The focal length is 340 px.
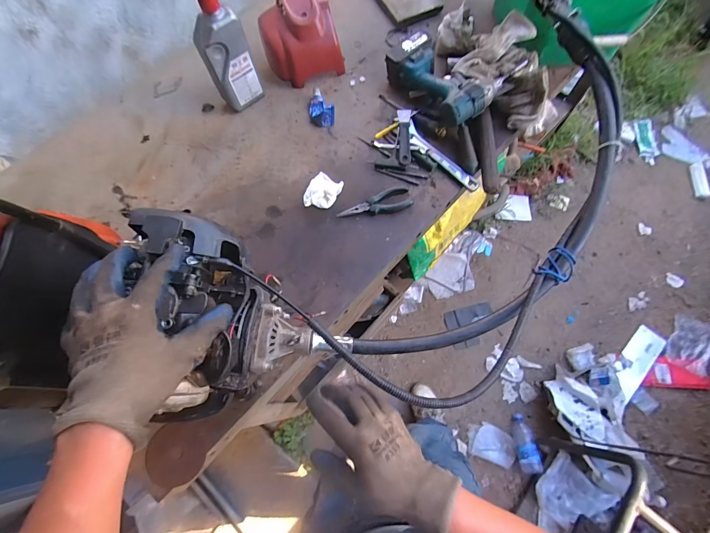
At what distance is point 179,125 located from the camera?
2.643ft

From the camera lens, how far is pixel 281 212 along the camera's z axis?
70.7cm

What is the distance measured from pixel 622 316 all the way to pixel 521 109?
118.1 cm

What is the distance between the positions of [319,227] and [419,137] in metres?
0.307

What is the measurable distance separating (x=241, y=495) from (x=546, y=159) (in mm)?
1880

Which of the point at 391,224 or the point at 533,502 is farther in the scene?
the point at 533,502

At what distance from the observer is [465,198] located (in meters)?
1.161

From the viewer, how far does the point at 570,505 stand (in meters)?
1.167

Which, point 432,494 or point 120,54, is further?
point 120,54

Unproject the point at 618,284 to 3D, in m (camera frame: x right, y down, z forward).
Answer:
(1.171, 0.080, 1.488)

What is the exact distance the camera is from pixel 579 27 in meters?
0.543

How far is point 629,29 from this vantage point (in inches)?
29.76

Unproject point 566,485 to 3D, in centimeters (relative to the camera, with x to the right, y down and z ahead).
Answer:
(75.6, 78.4, 120.0)

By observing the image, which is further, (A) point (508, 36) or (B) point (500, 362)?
(A) point (508, 36)

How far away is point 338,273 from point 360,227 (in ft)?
0.353

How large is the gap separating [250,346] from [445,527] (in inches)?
11.08

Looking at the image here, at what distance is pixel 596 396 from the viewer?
120.2 cm

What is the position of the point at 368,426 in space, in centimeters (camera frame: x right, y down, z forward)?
(1.5, 17.6, 36.9)

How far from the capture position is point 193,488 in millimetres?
1096

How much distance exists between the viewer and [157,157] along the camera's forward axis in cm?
77.1

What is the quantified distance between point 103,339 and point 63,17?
1207mm

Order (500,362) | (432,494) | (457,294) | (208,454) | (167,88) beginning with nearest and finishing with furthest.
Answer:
(432,494)
(500,362)
(208,454)
(167,88)
(457,294)

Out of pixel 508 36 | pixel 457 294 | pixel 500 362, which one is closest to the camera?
pixel 500 362
